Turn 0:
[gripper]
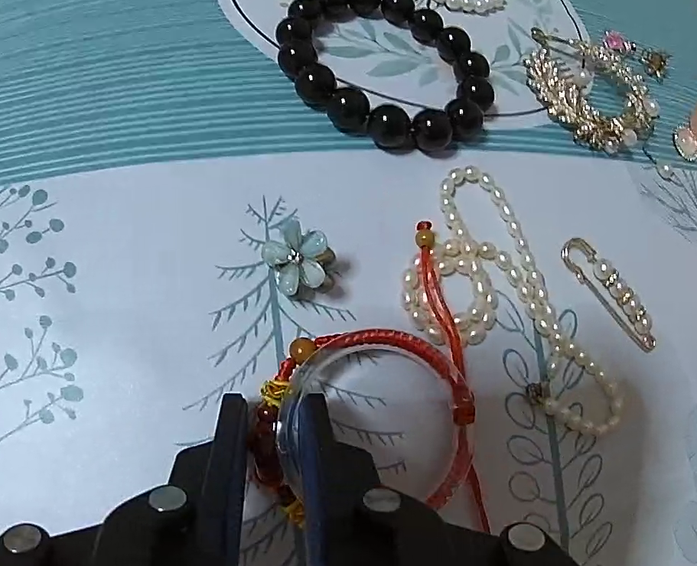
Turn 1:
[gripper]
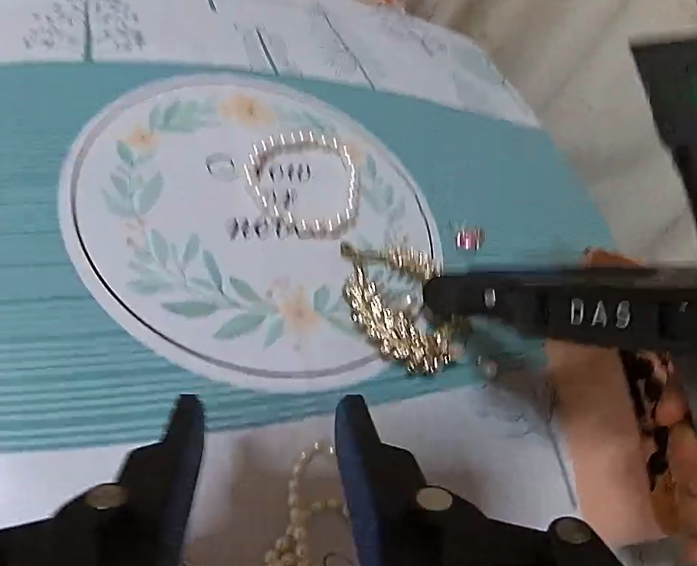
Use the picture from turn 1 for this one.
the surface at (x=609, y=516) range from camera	0.203 m
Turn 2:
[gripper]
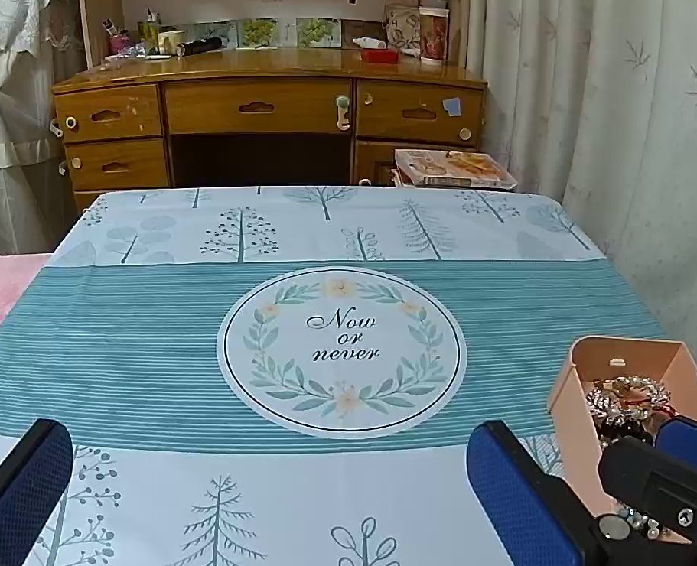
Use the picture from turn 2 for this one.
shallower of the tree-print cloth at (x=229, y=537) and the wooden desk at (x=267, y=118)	the tree-print cloth
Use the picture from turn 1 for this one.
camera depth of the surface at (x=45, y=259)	0.163 m
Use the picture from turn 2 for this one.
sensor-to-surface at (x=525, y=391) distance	0.345 m
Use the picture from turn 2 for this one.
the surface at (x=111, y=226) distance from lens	0.521 m
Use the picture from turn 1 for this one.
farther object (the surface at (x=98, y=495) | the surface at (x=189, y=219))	the surface at (x=189, y=219)
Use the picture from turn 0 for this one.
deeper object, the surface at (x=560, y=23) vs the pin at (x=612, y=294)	the surface at (x=560, y=23)
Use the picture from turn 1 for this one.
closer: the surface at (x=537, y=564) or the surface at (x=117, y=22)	the surface at (x=537, y=564)
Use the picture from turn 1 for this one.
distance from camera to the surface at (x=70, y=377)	0.145 m
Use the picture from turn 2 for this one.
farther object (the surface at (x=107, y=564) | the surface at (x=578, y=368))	the surface at (x=578, y=368)
